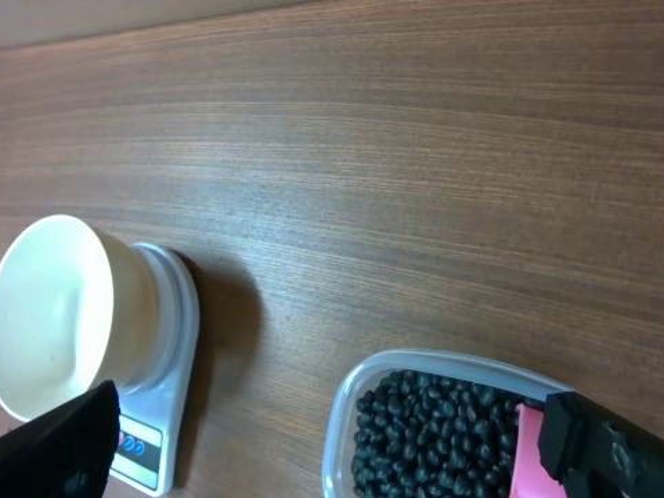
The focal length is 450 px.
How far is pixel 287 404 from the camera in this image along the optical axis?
14.53 inches

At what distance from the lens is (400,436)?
0.868ft

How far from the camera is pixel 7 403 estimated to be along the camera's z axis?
361 millimetres

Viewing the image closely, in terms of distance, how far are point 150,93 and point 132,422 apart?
347 mm

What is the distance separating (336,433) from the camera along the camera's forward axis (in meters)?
0.272

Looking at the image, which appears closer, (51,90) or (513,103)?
(513,103)

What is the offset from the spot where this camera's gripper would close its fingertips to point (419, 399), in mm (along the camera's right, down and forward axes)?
(53, 57, 179)

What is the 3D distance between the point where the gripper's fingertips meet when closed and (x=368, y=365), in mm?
179

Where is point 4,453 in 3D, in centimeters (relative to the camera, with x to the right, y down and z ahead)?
(-4.7, 2.9, 6.5)

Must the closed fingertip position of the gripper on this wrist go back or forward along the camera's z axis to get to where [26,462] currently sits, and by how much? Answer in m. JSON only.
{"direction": "back", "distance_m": 0.028}

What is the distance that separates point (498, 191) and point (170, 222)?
316 millimetres

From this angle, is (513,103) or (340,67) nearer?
(513,103)

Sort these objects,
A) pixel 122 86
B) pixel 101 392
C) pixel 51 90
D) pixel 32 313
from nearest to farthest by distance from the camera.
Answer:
pixel 101 392 → pixel 32 313 → pixel 122 86 → pixel 51 90

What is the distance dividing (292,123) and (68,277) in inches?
10.12

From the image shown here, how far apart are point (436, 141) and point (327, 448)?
0.233m

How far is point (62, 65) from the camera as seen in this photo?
23.22 inches

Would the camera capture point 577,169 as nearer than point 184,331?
Yes

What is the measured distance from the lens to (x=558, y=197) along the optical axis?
302 mm

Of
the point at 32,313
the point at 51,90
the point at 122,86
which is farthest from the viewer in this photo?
the point at 51,90

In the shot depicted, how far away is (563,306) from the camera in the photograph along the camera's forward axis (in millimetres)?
291

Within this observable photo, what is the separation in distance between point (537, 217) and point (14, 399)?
42.9cm

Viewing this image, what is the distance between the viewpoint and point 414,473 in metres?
0.257

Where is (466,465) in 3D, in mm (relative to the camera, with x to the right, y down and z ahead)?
(76, 122, 250)

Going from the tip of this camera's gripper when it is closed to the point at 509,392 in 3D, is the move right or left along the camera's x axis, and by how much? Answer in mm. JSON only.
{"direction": "right", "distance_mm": 101}

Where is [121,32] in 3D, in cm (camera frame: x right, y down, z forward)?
(-25.7, -26.4, 54.5)

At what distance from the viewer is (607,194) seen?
0.289 metres

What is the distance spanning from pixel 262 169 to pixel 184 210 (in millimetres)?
98
